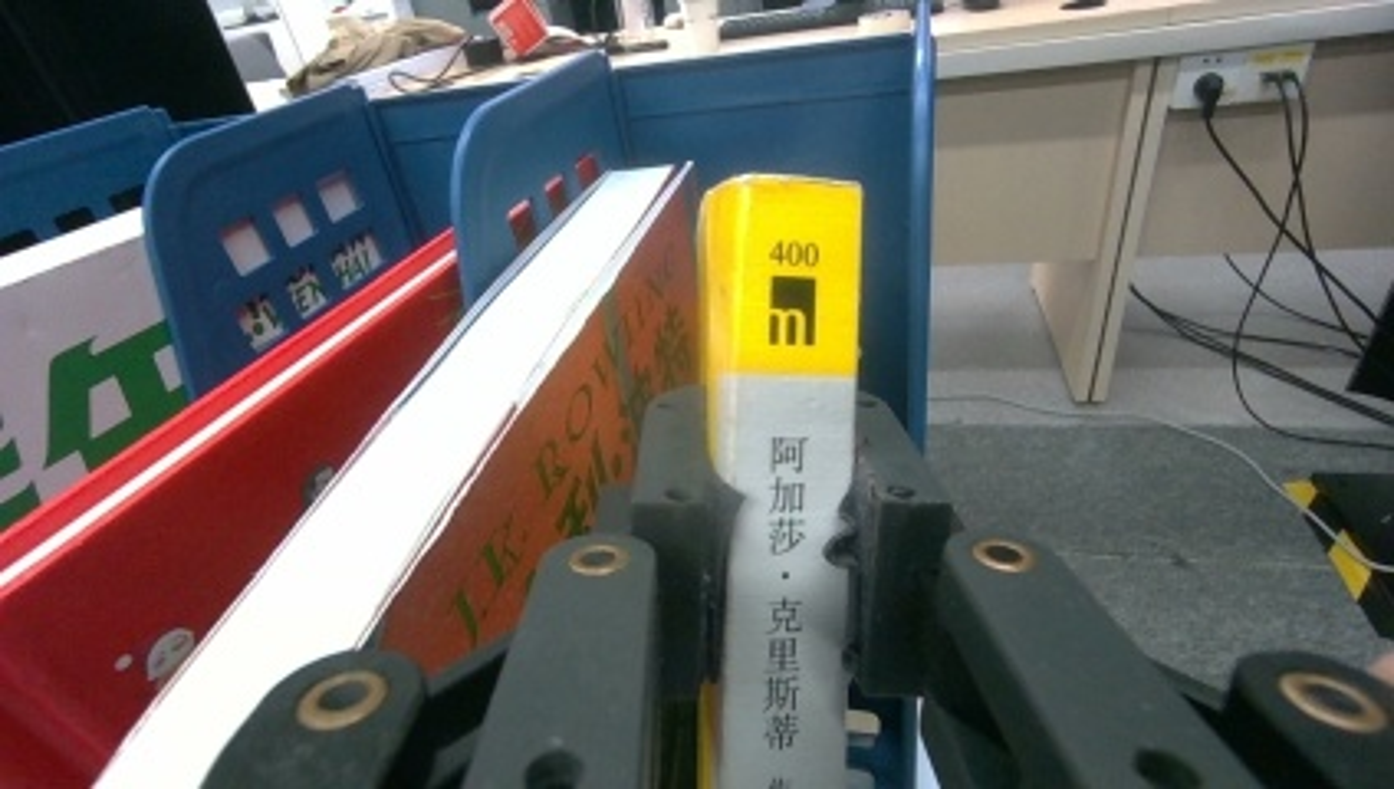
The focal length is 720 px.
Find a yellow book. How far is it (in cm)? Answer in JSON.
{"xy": [780, 221], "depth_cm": 8.1}
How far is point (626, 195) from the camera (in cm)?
17.6
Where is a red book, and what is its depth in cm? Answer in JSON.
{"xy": [133, 557], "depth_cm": 9.0}
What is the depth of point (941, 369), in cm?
165.8
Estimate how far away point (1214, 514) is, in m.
1.202
